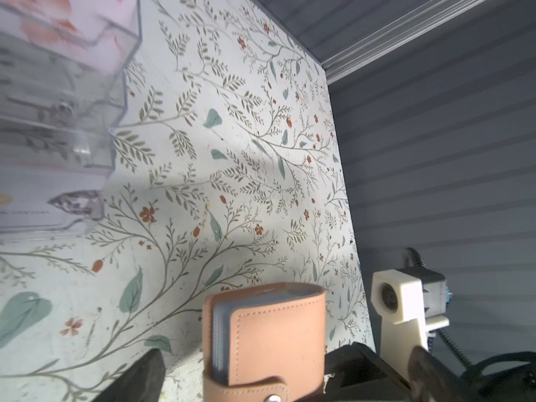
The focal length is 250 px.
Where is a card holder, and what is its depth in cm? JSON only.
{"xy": [263, 323], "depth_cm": 13.7}
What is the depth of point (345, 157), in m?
0.654
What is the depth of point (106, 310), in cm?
17.5
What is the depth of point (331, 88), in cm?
66.1
